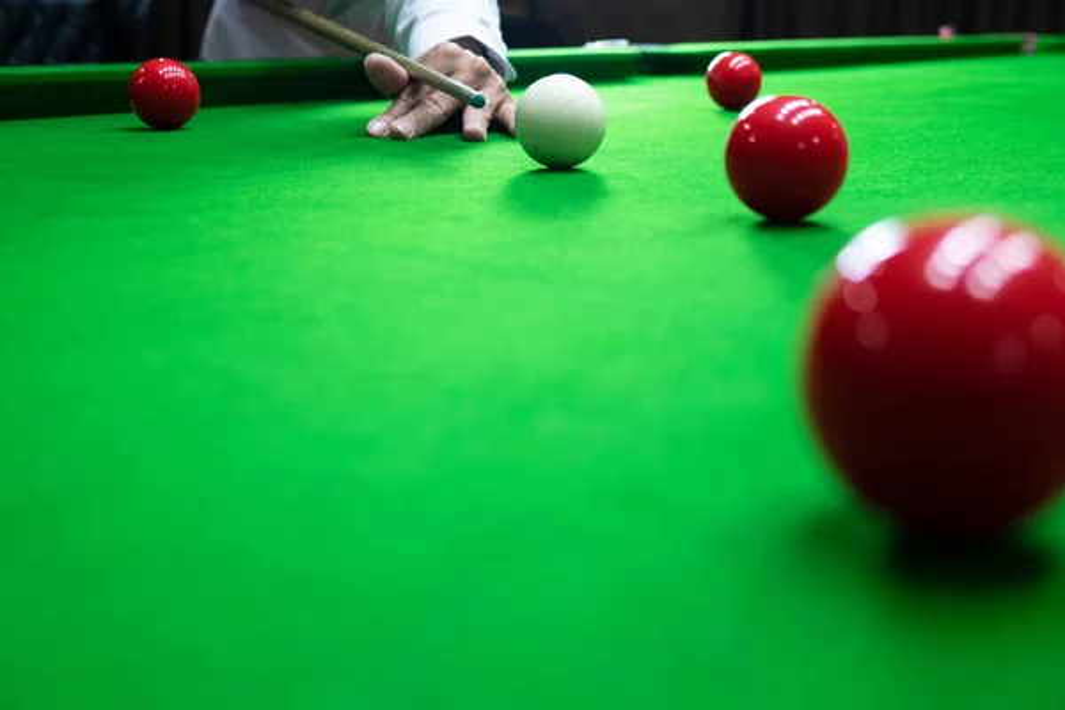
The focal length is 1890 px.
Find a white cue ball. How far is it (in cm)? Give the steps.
Position in the image: (560, 121)
Edge pixels: (560, 75), (560, 169)
Size in the image = 169 - 75 = 94 px
Real size ~ 4.9 cm
Depth = focal length * real size / size in the image = 1890 * 4.9 / 94 = 98.5 cm
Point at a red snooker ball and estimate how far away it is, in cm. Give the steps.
Position in the image: (787, 157)
Edge pixels: (769, 219), (803, 98)
Size in the image = sqrt((803 - 769)**2 + (219 - 98)**2) = 126 px
Real size ~ 5.6 cm
Depth = focal length * real size / size in the image = 1890 * 5.6 / 126 = 84.0 cm
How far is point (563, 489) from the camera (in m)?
0.602
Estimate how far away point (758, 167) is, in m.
0.843
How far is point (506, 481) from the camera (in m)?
0.605
